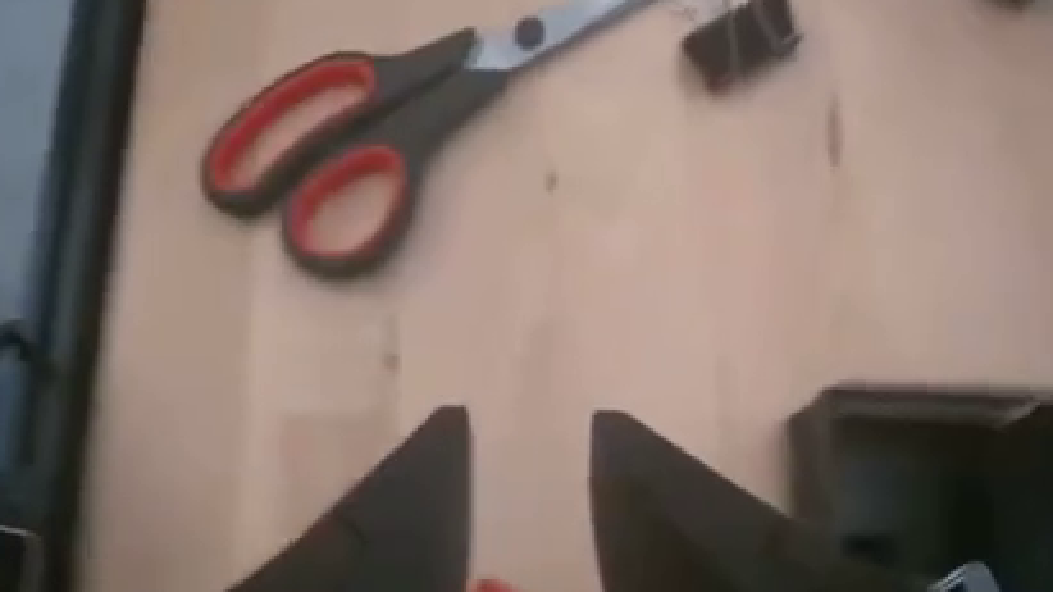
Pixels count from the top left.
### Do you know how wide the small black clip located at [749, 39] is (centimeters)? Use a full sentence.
The true width of the small black clip located at [749, 39] is 2 centimeters.

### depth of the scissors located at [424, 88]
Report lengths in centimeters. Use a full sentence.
In this image, the depth of the scissors located at [424, 88] is roughly 26 centimeters.

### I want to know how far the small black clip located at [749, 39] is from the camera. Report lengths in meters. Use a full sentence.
The small black clip located at [749, 39] is at a depth of 0.26 meters.

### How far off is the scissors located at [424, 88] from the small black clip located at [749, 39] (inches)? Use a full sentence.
Between the small black clip located at [749, 39] and the scissors located at [424, 88], the distance is 4 inches.

